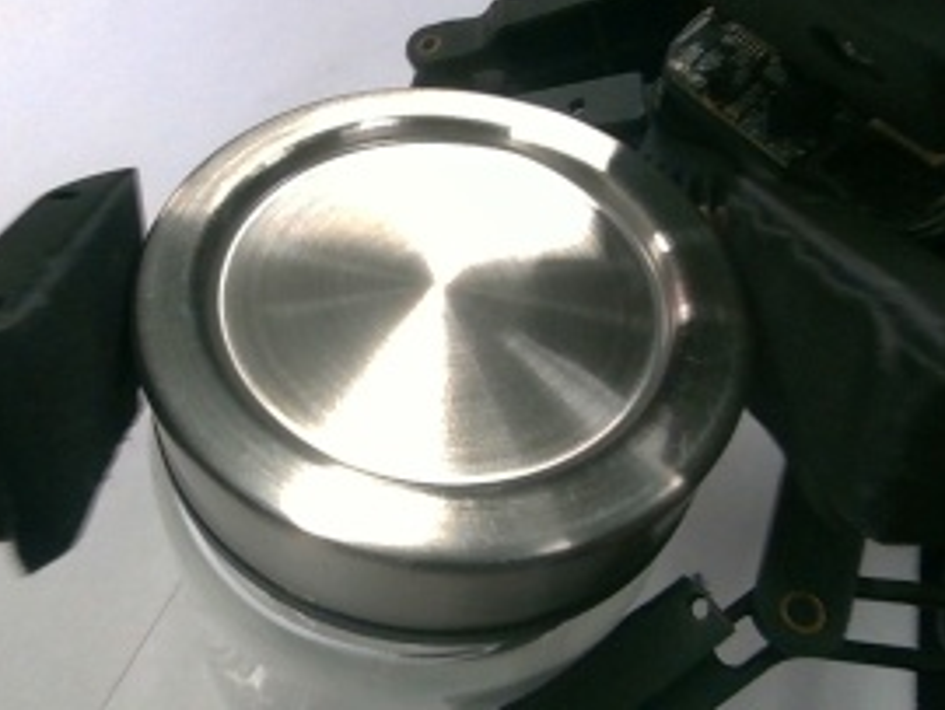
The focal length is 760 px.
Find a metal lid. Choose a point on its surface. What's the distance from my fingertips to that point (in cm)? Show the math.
Where the fingertips would meet: at (418, 257), depth ~ 10.8 cm
Metal lid: at (442, 334), depth ~ 8.6 cm
Ahead = object depth - fingertip depth = 8.6 - 10.8 = -2.2 cm
Right of the fingertips ~ 0.2 cm
Down from the fingertips ~ 1.0 cm
Distance = sqrt(ahead**2 + right**2 + down**2) = sqrt((-2.2)**2 + 0.2**2 + 1.0**2) = 2.4 cm
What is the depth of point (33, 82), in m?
0.332
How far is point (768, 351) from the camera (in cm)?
9.0
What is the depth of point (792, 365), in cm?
8.6
